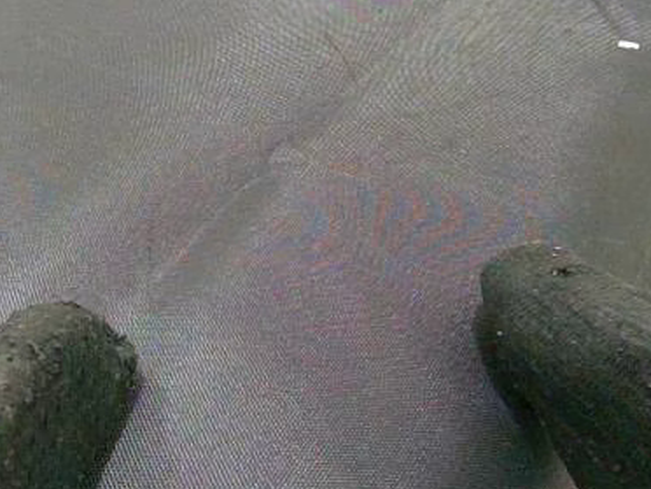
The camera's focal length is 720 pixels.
**Question:** how far is pixel 415,90 from pixel 147,346 in real life
Answer in inches. Number only.
**Answer:** 3.2

**Question:** how far is pixel 196,144 from pixel 340,149 in real life
Answer in inches. Number only.
**Answer:** 1.1

**Question:** how far is pixel 641,468 from pixel 378,174 in real life
Answer in inches. Number only.
**Answer:** 3.2

**Question:** I need to know if pixel 340,149 is closer than 7.3 inches to the camera.
**Answer:** Yes

**Question:** Give me the range from the camera to pixel 378,174. Answer in inches. Number only.
**Answer:** 5.5

